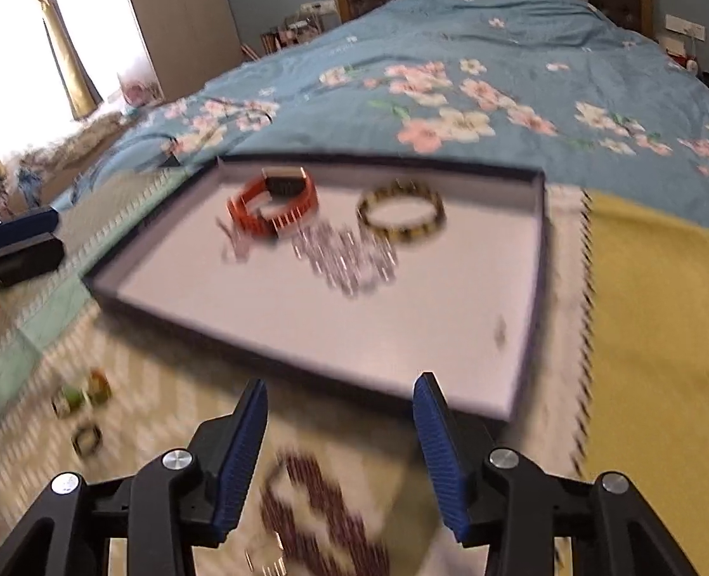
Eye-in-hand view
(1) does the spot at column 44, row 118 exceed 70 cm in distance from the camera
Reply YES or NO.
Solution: YES
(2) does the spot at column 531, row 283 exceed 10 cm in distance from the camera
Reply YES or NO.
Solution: YES
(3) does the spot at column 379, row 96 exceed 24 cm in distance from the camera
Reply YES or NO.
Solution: YES
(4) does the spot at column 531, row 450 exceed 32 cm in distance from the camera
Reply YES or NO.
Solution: NO
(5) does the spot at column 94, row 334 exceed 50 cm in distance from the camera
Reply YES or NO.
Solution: NO
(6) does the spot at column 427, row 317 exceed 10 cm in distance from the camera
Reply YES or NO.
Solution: YES
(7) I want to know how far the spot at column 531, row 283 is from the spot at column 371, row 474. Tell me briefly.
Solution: Around 13.7 cm.
